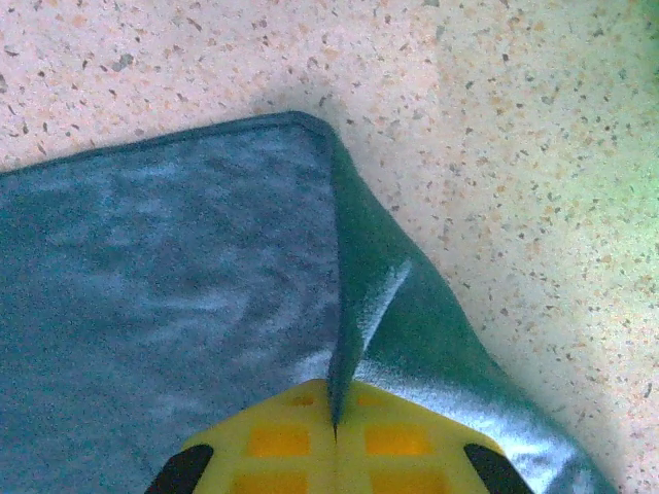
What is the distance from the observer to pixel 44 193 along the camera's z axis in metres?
0.14

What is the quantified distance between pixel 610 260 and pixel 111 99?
0.20 m

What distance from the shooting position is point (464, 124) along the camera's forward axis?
0.467 feet

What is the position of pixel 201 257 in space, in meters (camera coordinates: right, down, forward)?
(-0.047, 0.002, 0.147)

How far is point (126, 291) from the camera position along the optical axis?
149 millimetres

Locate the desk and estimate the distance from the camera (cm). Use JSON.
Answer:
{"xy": [515, 124], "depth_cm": 14.4}

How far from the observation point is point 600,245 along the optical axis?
0.528 ft

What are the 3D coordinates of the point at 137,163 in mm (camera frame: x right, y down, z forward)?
(-65, -30, 135)

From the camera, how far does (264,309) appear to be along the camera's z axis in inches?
6.14

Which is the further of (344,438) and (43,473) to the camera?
(43,473)

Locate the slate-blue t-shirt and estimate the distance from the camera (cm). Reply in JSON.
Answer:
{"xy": [154, 258], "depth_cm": 14.6}

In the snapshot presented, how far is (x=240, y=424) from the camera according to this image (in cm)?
6.9

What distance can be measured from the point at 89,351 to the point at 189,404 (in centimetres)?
4.4

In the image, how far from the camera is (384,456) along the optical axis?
61mm

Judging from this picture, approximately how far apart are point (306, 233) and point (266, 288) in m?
0.03

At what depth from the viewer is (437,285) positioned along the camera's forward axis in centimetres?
15.4

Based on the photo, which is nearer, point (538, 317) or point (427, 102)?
point (427, 102)

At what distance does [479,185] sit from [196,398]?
140 mm

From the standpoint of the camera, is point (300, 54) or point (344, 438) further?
point (300, 54)
